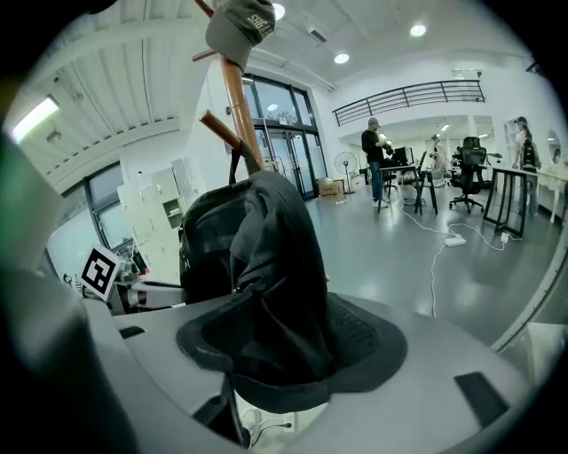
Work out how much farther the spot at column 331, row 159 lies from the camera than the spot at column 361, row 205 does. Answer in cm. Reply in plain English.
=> It's 203 cm farther away.
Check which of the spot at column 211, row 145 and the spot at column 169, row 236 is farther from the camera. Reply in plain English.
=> the spot at column 211, row 145
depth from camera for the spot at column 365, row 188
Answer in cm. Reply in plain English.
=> About 465 cm.
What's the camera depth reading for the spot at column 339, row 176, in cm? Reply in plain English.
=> 484 cm from the camera.
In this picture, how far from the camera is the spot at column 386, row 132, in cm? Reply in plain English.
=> Close to 393 cm.
